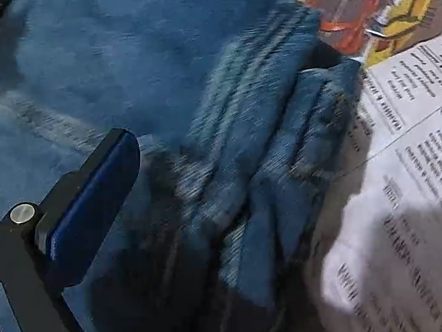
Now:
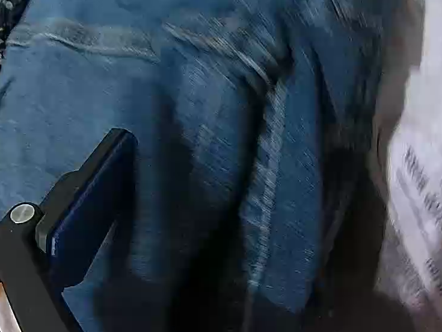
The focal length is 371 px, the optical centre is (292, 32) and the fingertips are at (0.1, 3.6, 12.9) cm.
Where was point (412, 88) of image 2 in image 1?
[350, 212]
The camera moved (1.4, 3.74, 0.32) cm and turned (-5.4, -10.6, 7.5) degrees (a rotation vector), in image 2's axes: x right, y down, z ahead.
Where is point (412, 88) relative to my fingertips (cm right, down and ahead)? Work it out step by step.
Same point in image 1: (350, 212)
Lens distortion: too large to triangulate
Depth by eye ≈ 14.8 cm
Right of the camera ≈ 5.0 cm
Down from the camera ≈ 2.3 cm
From the fingertips = (right, down, depth) − fingertips = (5.0, 2.3, 14.8) − (0.1, 3.6, 12.9) = (4.9, -1.3, 1.9) cm
Would closing now pinch that exact spot? no
